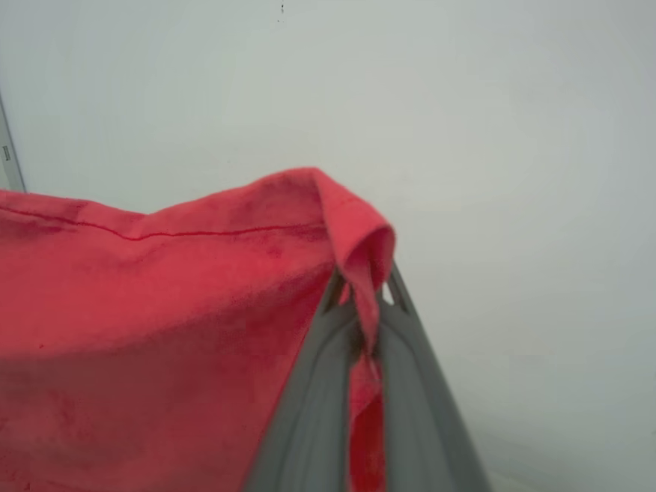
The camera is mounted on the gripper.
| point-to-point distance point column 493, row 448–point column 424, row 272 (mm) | 340 |
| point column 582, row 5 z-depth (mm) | 356 |
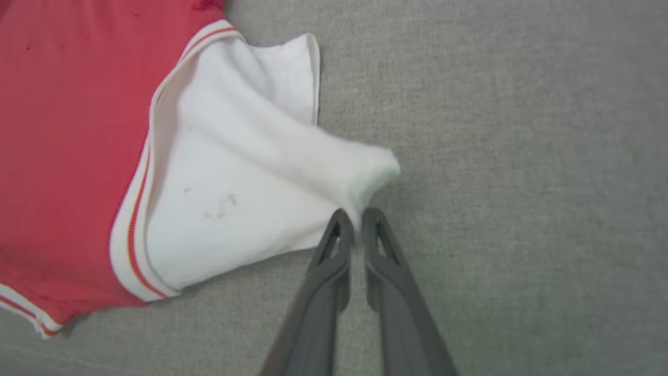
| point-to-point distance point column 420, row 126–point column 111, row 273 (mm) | 161 |
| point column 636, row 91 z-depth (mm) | 119 |
